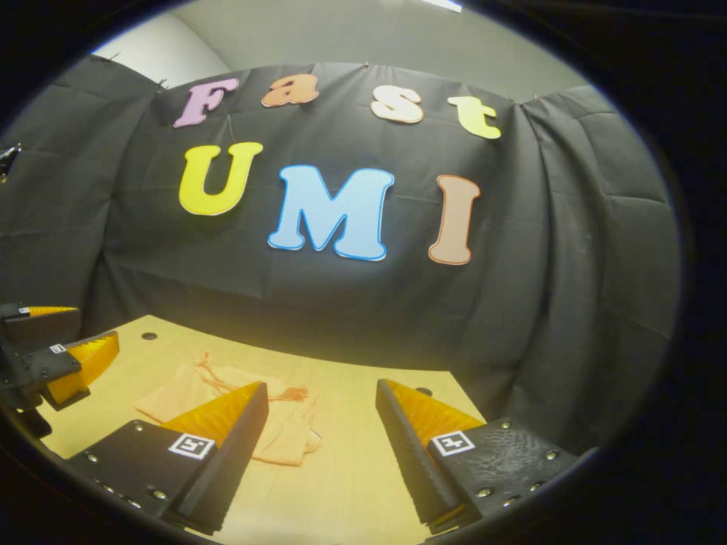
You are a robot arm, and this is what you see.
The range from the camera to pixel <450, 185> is 0.67 m.
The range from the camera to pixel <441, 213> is 0.68 m.
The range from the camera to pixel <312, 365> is 0.63 m.
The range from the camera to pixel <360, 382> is 0.59 m.
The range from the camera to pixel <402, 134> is 0.68 m.
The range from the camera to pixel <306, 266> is 0.68 m.
